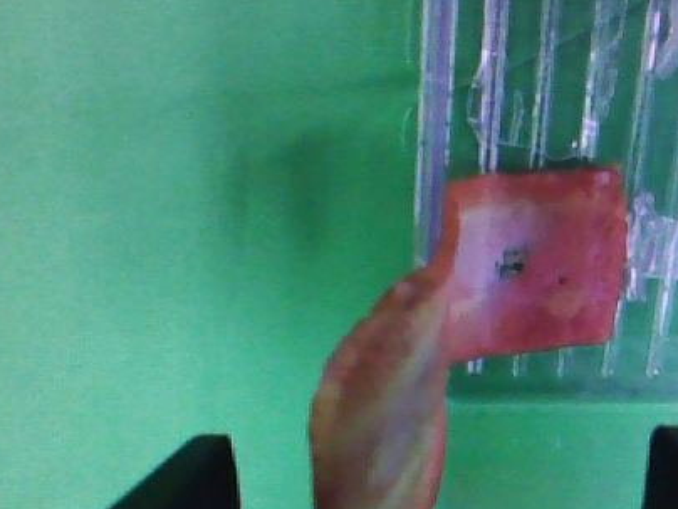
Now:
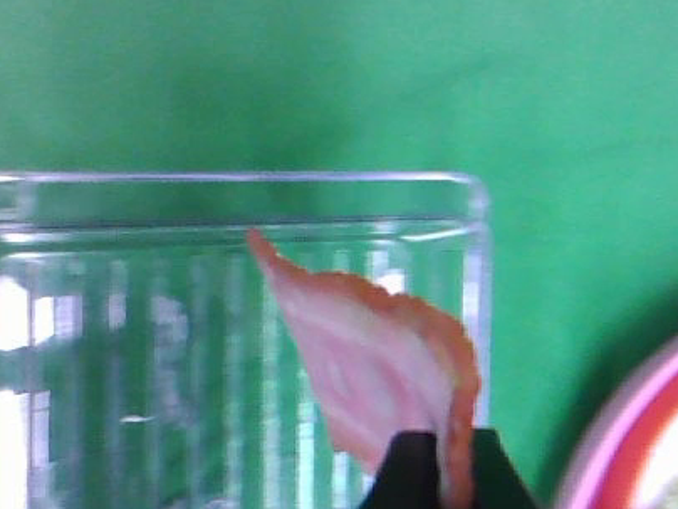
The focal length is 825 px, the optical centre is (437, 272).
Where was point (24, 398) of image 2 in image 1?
out of view
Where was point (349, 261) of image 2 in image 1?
out of view
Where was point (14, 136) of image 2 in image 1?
out of view
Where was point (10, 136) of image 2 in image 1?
out of view
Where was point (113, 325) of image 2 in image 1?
out of view
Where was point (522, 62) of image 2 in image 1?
out of view
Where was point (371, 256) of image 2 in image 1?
out of view
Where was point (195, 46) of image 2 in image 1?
out of view
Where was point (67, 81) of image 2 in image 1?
out of view
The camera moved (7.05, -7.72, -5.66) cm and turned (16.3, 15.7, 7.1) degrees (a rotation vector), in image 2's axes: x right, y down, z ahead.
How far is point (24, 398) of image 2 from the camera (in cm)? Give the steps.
Match in image 1: out of view, so can't triangulate
Estimated depth ≈ 23.0 cm
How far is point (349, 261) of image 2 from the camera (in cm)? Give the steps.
Match in image 1: out of view, so can't triangulate
Estimated depth ≈ 26.1 cm
